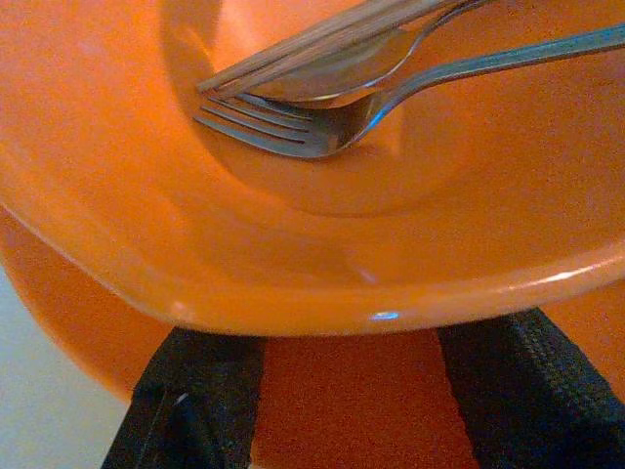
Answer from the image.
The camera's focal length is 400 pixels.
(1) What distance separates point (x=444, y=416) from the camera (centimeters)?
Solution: 7.6
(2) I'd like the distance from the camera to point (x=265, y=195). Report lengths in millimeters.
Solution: 100
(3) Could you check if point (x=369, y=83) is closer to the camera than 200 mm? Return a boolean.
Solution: True
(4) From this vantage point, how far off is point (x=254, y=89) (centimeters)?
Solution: 12.1
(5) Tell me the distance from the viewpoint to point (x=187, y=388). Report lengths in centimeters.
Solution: 6.0
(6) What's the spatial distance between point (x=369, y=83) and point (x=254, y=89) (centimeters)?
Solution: 3.6
